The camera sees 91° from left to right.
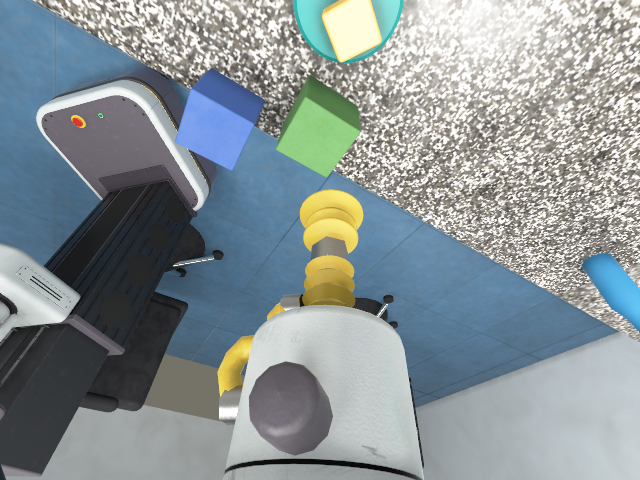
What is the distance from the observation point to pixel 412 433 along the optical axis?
6.2cm

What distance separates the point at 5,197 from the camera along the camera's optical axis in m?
1.764

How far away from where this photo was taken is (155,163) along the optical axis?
1269 millimetres

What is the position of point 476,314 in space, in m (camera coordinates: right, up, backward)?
(1.161, -0.552, -2.347)

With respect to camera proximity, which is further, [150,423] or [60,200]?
[150,423]

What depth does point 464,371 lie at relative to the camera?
9.929ft

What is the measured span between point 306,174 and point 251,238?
0.573 meters

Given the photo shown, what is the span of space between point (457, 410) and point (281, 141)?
12.284ft

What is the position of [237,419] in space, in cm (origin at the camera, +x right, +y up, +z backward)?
(-1.7, -3.7, -6.5)

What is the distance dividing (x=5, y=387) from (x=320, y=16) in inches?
40.65

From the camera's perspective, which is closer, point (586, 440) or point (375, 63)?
point (375, 63)

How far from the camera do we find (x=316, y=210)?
0.117 meters

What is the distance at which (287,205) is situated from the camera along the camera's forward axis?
170.8 centimetres

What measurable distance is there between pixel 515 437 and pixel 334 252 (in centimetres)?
356.0

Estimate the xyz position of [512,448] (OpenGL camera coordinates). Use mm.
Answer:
(1656, -1793, -2722)

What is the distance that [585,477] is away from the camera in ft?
7.387

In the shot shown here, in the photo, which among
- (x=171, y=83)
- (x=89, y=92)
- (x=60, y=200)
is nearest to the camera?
(x=89, y=92)

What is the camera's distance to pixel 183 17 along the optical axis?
42.9cm

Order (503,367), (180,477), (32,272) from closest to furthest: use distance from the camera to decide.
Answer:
1. (32,272)
2. (503,367)
3. (180,477)

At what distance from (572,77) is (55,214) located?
7.708ft

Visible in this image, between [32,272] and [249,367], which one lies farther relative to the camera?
[32,272]

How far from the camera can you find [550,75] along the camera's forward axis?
1.501ft

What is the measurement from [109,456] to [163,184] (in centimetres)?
411.3
